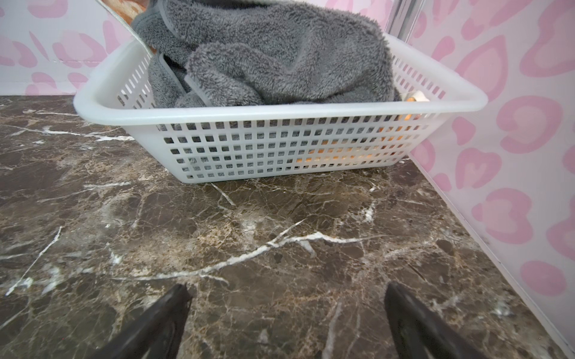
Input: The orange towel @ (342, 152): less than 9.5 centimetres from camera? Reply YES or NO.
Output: NO
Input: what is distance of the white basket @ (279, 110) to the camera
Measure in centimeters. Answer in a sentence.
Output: I'd estimate 14.7 centimetres.
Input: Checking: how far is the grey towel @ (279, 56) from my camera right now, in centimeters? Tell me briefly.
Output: Maybe 16.8 centimetres.
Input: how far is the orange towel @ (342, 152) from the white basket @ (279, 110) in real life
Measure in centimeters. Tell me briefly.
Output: Roughly 10.1 centimetres.
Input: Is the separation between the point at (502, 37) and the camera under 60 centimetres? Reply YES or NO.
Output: YES
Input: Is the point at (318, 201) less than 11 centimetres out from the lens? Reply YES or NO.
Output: NO
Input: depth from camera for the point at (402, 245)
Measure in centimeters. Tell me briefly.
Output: Looks like 20.2 centimetres.
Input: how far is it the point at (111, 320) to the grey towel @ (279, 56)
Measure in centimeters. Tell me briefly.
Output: About 22.9 centimetres apart.
